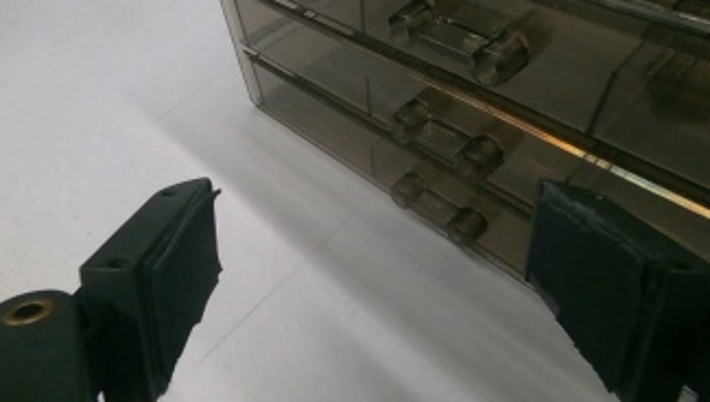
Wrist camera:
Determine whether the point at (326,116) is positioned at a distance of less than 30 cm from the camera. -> Yep
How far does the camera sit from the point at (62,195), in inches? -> 8 in.
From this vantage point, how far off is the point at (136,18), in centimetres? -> Roughly 31 cm from the viewpoint.
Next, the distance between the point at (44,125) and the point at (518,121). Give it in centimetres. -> Close to 24 cm.
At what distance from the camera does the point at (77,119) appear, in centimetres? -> The camera is 25 cm from the point at (77,119).
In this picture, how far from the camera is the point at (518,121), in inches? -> The depth is 5 in.
